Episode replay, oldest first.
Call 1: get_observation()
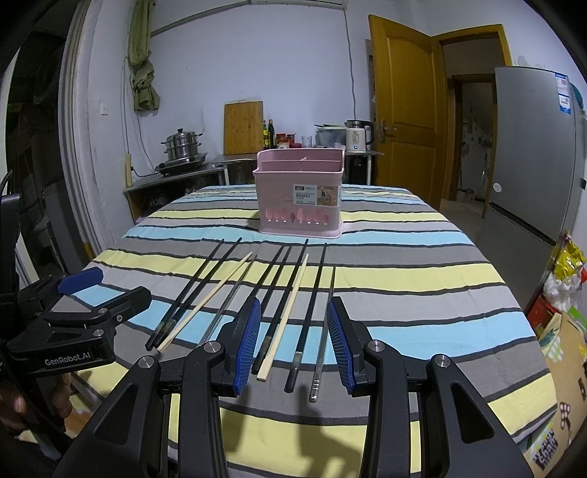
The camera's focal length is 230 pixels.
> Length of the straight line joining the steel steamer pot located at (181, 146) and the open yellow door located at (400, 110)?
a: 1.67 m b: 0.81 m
a
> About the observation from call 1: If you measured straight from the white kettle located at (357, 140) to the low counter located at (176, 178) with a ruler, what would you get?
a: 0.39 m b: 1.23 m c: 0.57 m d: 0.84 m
b
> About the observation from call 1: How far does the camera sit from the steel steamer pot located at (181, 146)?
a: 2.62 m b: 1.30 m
b
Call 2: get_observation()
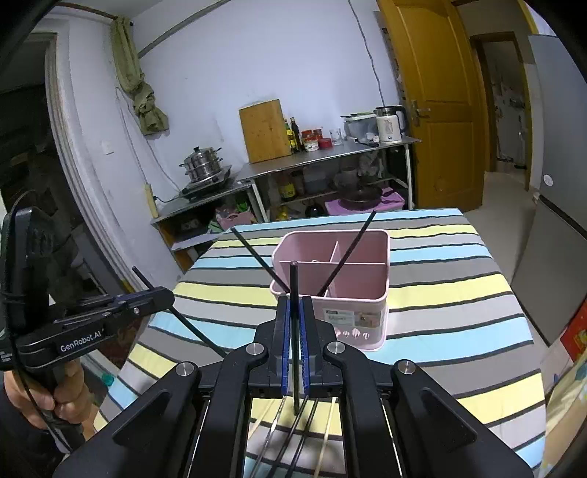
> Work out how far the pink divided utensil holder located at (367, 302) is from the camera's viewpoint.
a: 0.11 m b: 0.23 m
b
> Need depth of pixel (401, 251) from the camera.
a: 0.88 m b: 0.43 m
b
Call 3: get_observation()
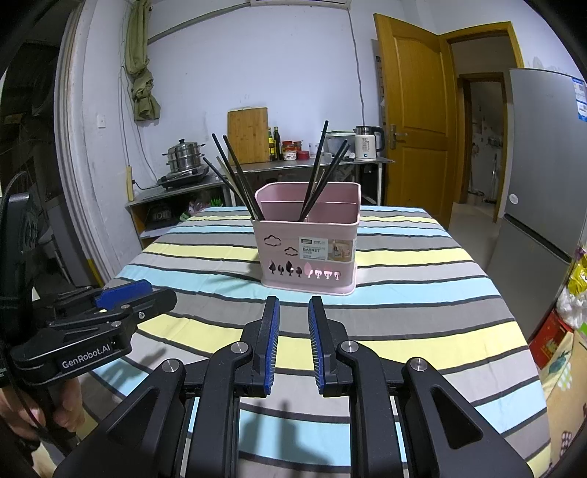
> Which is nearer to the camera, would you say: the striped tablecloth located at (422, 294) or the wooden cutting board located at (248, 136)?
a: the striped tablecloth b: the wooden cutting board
a
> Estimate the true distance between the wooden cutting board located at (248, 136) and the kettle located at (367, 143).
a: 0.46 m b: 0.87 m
b
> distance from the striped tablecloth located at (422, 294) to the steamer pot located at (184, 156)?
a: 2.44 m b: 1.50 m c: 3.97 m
b
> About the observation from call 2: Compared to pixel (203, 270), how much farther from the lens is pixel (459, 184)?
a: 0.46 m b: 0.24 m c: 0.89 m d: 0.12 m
c
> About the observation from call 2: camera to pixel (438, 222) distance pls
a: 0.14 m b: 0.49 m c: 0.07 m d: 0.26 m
b
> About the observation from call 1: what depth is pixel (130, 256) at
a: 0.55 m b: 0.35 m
b
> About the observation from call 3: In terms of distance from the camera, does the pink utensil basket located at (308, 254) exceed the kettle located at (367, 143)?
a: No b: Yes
a
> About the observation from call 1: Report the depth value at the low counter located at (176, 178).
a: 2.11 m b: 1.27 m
b
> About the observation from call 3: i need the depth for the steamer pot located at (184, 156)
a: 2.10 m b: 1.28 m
b
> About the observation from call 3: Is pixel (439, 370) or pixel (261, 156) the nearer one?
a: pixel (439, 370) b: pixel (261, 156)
a
